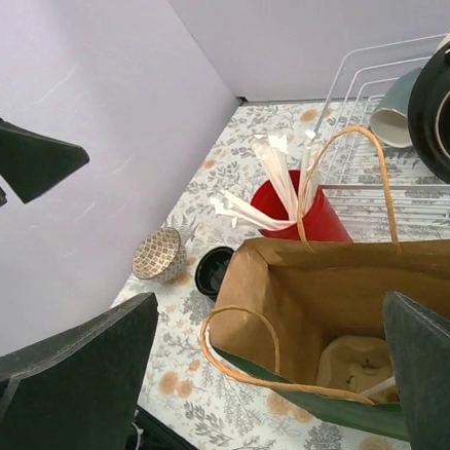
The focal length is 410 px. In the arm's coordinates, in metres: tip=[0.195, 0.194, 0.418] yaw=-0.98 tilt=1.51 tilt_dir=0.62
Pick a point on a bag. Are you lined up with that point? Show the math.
Bag: pixel (291, 297)
Where the gripper would land, going straight down: (384, 405)
Offset right in the picture: about -0.094 m
Offset up in the picture: about 0.136 m
Picture right, in the arm's axes = (cos(yaw), sin(yaw)) = (cos(-0.98), sin(-0.98)) = (0.557, -0.830)
Picture up, in the arm's axes = (-sin(yaw), cos(yaw)) = (0.830, 0.557)
Move = offset right * picture right + offset up * picture up = -0.094 * (0.557, -0.830) + 0.136 * (0.830, 0.557) = (0.061, 0.154) m
Goal = tip + move = (0.195, 0.194) + (0.061, 0.154) = (0.256, 0.348) m
Distance to move = sqrt(0.061^2 + 0.154^2) = 0.166 m
Lined up (within 0.02 m)? 0.166 >= 0.02, so no
